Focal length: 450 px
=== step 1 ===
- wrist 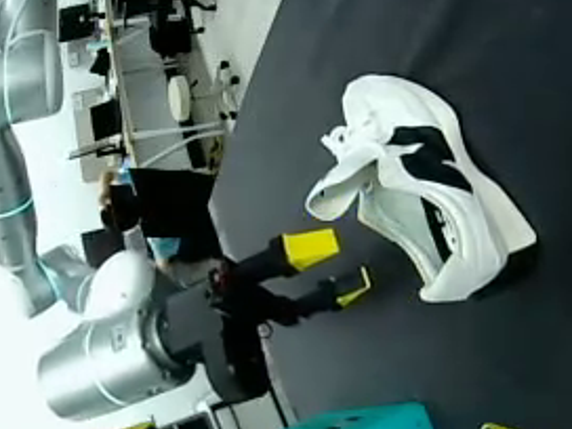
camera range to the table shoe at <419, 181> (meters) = 0.388
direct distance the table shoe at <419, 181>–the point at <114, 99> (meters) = 3.688
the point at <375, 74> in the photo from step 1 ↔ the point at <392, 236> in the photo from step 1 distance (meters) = 0.225
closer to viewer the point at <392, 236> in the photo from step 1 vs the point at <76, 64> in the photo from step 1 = point at <392, 236> in the photo from step 1
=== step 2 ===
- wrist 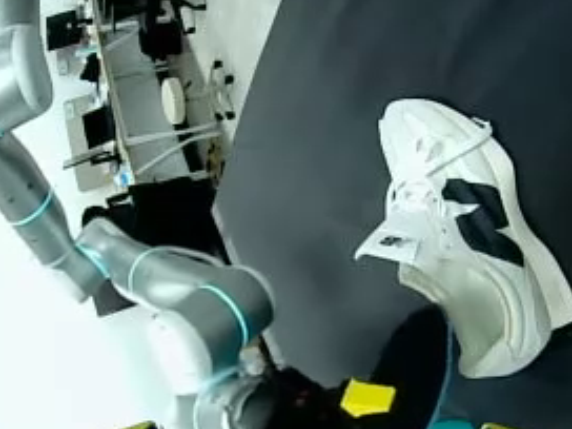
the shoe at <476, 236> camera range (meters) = 0.346
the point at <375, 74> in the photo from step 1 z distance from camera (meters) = 0.539
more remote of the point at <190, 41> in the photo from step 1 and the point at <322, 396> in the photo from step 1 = point at <190, 41> in the photo from step 1
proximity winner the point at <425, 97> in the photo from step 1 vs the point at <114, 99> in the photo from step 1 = point at <425, 97> in the photo from step 1
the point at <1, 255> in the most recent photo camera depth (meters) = 3.158
